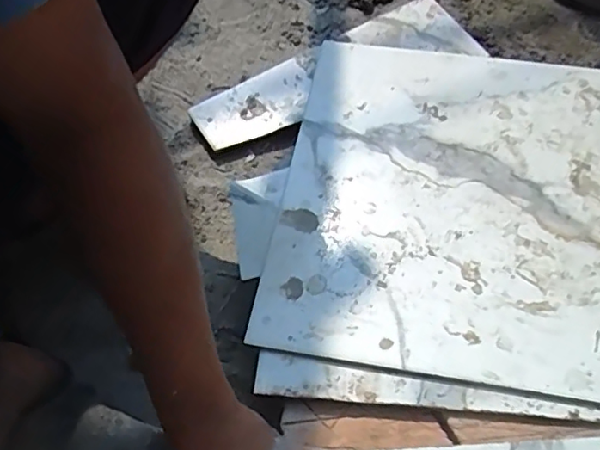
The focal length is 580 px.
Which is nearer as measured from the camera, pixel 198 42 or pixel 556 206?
pixel 556 206

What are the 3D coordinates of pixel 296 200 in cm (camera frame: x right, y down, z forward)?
(-0.4, -2.6, 61.2)

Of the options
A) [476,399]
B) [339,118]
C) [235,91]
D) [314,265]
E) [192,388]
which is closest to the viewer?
[192,388]

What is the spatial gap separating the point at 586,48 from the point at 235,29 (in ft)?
1.69

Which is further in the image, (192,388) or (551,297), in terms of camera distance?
(551,297)

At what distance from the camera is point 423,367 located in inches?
19.99

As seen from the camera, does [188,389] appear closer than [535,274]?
Yes

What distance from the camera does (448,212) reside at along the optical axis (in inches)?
23.11

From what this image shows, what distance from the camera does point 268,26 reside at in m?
0.89

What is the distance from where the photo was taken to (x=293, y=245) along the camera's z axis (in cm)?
58.0

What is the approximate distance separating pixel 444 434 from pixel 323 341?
5.32 inches

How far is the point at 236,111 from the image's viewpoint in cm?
78.3

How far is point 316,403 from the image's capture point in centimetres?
51.9

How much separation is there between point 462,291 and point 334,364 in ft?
0.46

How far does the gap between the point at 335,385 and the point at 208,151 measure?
377mm

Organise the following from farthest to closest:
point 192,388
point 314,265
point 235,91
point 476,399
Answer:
1. point 235,91
2. point 314,265
3. point 476,399
4. point 192,388

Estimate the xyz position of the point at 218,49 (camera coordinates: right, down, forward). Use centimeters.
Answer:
(-11.8, -25.6, 86.6)

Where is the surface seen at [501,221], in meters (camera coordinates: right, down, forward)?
(0.205, -0.003, 0.578)

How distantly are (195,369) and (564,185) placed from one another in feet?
1.39

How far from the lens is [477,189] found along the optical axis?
0.60 meters

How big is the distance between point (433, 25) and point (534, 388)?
0.56 meters

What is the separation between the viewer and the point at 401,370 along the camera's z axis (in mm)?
508

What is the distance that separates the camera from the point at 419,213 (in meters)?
0.59
